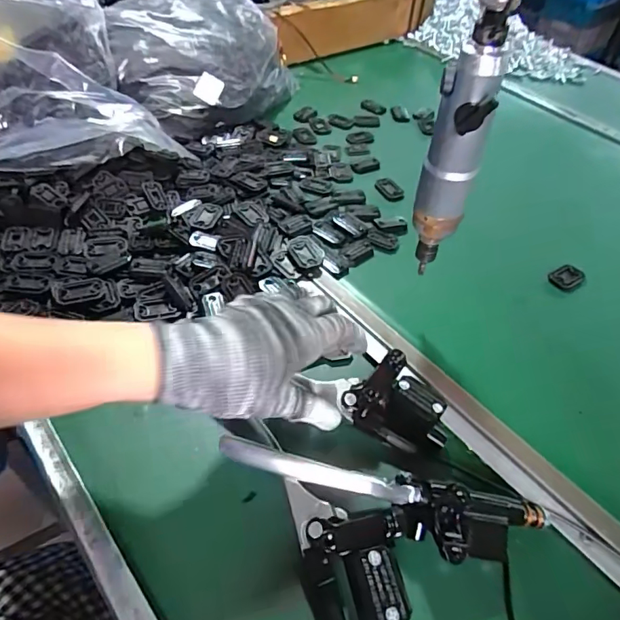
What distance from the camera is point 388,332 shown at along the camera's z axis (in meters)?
0.46

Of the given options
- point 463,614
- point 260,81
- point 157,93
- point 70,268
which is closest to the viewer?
point 463,614

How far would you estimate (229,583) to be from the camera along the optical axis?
0.31 m

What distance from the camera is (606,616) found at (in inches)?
12.83

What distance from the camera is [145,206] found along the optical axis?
1.799ft

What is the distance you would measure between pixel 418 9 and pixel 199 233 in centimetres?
79.0

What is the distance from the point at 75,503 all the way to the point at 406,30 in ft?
3.40

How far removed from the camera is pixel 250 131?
0.69m

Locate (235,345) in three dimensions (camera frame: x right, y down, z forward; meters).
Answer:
(-0.045, 0.022, 0.290)

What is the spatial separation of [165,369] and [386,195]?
0.42 metres

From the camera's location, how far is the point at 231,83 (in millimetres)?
659

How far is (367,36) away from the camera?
3.016 ft

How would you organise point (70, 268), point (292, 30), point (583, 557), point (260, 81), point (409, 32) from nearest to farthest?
point (583, 557), point (70, 268), point (260, 81), point (292, 30), point (409, 32)

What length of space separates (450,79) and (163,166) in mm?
373

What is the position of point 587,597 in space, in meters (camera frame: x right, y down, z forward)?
(0.192, 0.199, 0.332)

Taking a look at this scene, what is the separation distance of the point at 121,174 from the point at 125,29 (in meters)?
0.21

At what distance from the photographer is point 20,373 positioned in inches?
10.35

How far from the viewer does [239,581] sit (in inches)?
12.41

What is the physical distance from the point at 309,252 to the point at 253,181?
5.56 inches

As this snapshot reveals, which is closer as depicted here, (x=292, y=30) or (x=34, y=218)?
(x=34, y=218)

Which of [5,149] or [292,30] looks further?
[292,30]

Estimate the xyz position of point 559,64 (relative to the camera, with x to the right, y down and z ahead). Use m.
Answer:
(0.511, -0.503, 0.981)

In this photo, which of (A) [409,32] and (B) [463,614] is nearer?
(B) [463,614]
